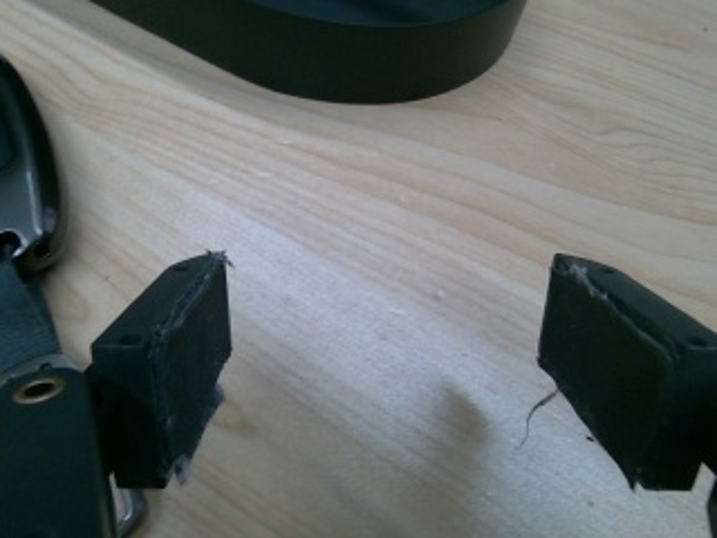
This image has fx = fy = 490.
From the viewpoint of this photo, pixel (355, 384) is 12cm away.
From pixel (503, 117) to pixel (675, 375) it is 14cm.
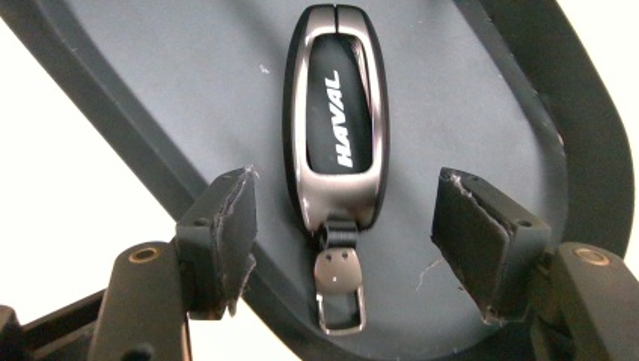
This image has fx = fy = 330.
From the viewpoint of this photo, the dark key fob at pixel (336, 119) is 12cm away.
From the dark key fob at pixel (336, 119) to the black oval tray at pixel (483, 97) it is 7cm.
